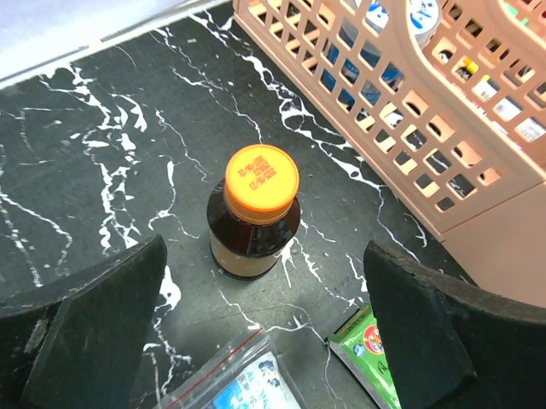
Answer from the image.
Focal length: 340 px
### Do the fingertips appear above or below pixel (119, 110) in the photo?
The fingertips appear below pixel (119, 110) in the photo.

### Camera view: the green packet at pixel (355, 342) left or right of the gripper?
Going by the photo, right.

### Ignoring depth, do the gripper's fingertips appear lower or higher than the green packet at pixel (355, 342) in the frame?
The gripper's fingertips are higher in the frame.

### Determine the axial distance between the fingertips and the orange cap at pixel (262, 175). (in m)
The orange cap at pixel (262, 175) is 0.01 meters ahead.

